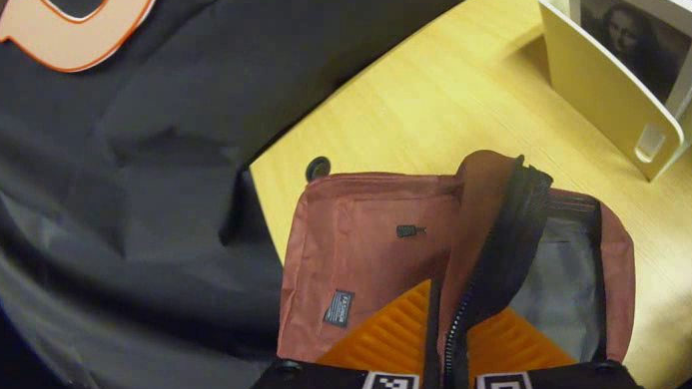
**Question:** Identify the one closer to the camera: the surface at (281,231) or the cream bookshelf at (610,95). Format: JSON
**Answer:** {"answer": "cream bookshelf at (610,95)"}

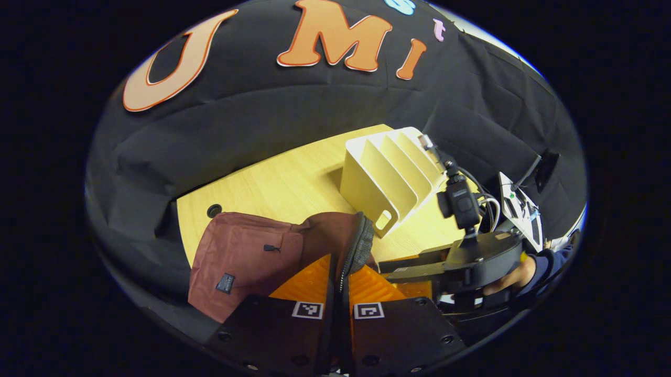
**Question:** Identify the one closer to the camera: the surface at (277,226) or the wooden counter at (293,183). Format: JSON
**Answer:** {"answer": "surface at (277,226)"}

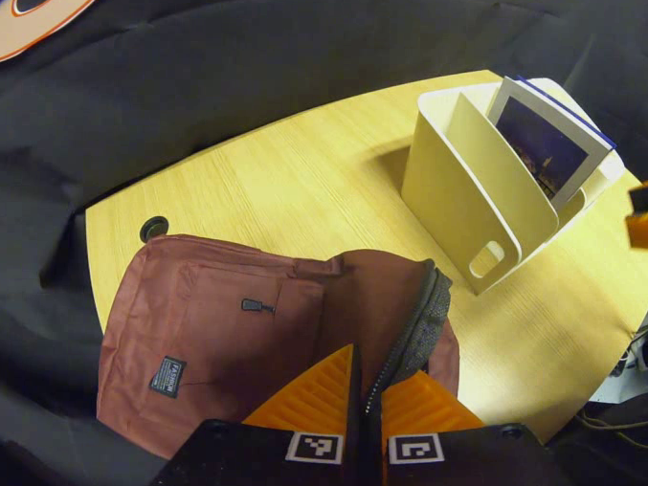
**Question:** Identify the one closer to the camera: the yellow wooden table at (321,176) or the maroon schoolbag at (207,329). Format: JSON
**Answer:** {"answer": "maroon schoolbag"}

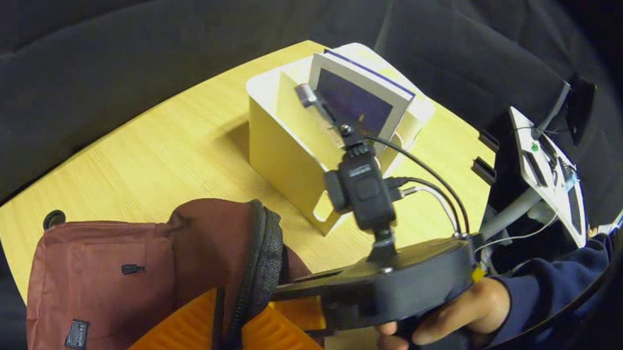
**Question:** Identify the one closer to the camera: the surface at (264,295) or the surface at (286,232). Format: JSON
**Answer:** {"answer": "surface at (264,295)"}

